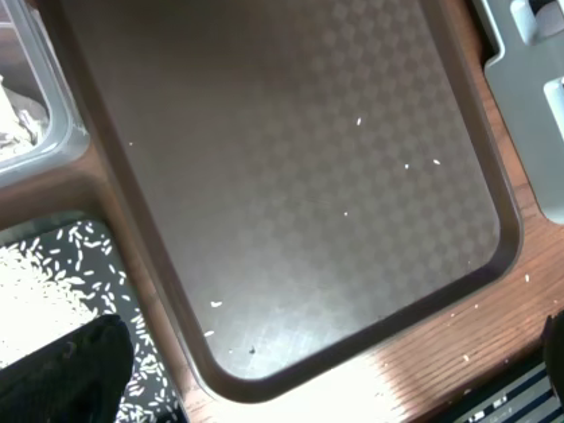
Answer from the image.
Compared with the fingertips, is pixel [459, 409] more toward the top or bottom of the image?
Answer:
bottom
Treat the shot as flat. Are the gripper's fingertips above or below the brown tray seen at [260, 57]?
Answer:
below
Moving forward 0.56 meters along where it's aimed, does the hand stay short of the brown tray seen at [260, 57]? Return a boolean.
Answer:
false
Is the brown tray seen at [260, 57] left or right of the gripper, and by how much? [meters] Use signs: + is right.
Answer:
-0.059
